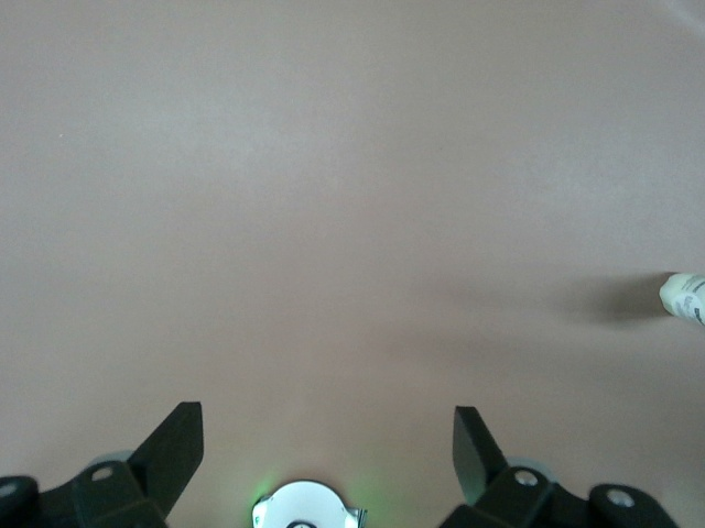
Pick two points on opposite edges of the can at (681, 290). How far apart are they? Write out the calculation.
Physical size ≈ 7.2 cm
Edges: (681, 273), (681, 318)
Size in pixels = 318 − 273 = 45 px
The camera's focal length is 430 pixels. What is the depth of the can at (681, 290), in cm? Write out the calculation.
Depth = focal length × physical size ÷ size in pixels = 430 × 7.2 ÷ 45 = 68.8 cm
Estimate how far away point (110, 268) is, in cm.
70.7
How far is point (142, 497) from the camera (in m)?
0.092
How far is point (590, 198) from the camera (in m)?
0.678
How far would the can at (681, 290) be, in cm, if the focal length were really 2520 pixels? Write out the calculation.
Depth = focal length × physical size ÷ size in pixels = 2520 × 7.2 ÷ 45 = 403.2 cm
